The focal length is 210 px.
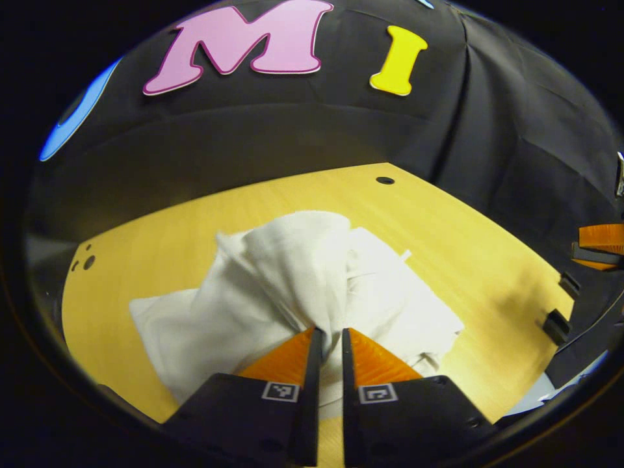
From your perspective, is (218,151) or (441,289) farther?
(218,151)

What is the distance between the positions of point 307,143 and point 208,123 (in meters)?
0.234

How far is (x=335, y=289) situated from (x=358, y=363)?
7.0cm

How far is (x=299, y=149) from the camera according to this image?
0.456m

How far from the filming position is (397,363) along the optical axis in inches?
3.08

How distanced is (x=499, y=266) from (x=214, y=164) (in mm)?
638

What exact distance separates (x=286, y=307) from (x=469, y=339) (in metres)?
0.236

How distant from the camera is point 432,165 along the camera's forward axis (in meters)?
0.710

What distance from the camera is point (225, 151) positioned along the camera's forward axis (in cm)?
37.5

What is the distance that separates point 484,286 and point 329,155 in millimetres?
490

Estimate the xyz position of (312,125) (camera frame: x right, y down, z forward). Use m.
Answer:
(-0.006, -0.278, 0.414)

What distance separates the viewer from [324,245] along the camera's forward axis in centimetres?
15.9

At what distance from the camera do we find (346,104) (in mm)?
394

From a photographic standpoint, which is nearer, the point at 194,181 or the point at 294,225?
the point at 294,225

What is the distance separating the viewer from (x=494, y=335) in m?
0.167

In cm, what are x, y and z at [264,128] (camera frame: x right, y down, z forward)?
(-10.4, -24.8, 37.6)

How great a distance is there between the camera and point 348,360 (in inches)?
3.48

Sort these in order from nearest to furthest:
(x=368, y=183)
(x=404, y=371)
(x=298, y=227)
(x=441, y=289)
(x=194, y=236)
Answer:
1. (x=404, y=371)
2. (x=298, y=227)
3. (x=441, y=289)
4. (x=194, y=236)
5. (x=368, y=183)

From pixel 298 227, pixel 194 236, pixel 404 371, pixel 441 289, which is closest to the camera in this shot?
pixel 404 371

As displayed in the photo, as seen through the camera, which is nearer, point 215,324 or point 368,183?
point 215,324

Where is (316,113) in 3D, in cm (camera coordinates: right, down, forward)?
(0.1, -30.3, 39.0)

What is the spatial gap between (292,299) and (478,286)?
12.06 inches

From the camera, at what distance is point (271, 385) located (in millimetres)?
60
